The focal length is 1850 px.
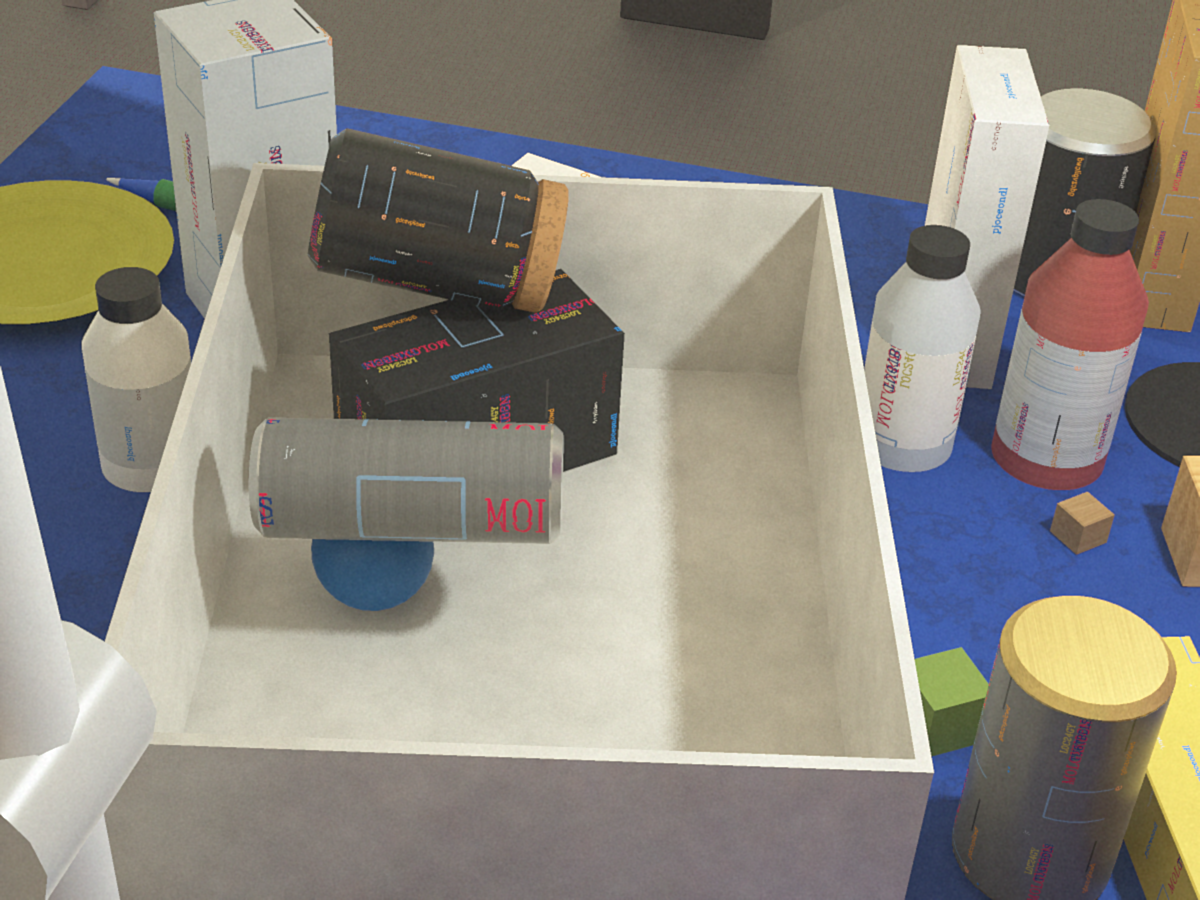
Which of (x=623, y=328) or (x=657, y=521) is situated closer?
(x=657, y=521)

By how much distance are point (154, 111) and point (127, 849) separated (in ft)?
2.24

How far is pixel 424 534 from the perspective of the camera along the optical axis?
2.628ft

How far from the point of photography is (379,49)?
275.9 centimetres

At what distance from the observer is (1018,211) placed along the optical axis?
37.71 inches

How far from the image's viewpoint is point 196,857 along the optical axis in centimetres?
68.0

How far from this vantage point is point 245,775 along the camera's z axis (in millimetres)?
651

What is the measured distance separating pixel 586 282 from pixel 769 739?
293 millimetres

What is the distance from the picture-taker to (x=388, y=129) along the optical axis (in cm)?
123.0

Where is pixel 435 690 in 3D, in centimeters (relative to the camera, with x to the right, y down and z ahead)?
(-7.4, 10.8, 82.8)

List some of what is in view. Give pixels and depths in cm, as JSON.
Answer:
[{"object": "cube", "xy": [1082, 523], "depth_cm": 91.2}]

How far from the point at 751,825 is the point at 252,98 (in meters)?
0.48

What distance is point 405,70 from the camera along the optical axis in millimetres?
2711

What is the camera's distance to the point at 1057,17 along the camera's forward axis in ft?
9.67

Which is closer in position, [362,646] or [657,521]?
[362,646]

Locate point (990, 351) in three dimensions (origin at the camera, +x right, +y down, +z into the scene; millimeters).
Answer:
(214, -54, 1014)

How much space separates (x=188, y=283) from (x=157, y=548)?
13.94 inches

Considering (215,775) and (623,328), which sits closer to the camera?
(215,775)
